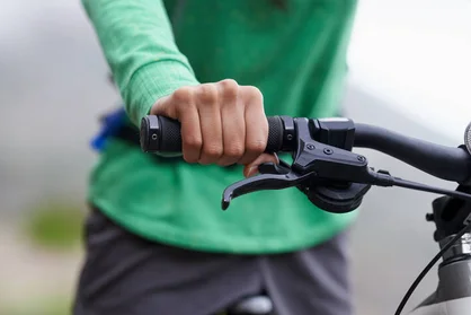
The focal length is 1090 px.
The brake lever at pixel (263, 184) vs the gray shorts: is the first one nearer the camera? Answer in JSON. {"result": true}
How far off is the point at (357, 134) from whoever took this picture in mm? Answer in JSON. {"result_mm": 1037}
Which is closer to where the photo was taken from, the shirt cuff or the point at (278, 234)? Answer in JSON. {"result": "shirt cuff"}
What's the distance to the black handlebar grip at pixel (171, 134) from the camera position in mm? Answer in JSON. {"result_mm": 989}
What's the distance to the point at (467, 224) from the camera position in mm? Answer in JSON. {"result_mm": 1115}
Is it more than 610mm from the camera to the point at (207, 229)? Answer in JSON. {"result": true}
